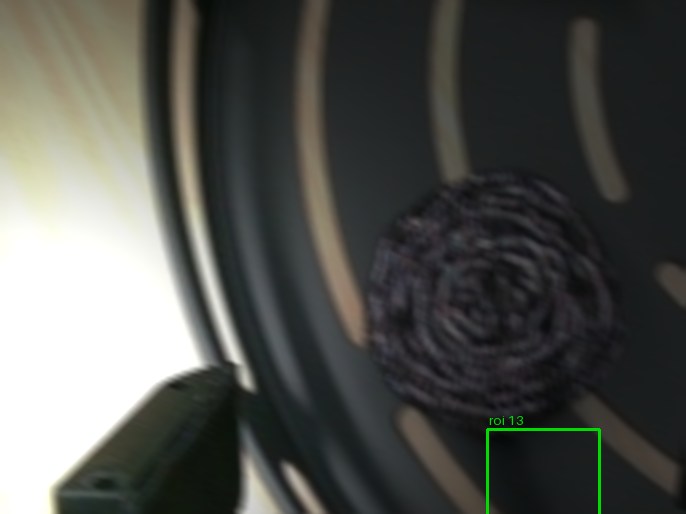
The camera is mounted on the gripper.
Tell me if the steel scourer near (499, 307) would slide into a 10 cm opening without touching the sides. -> Yes
